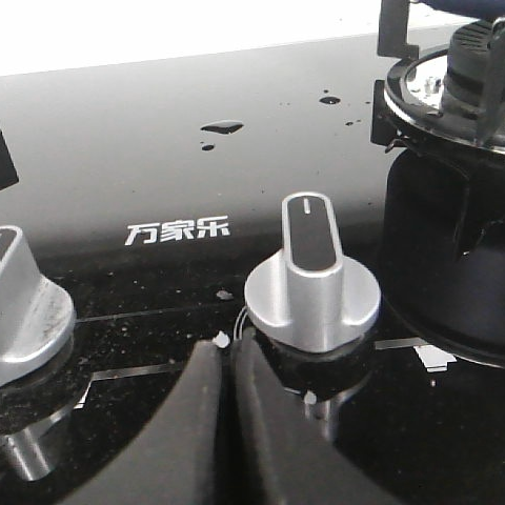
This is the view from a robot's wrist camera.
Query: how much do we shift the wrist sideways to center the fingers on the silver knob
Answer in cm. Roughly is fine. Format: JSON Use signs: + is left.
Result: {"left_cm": -2}
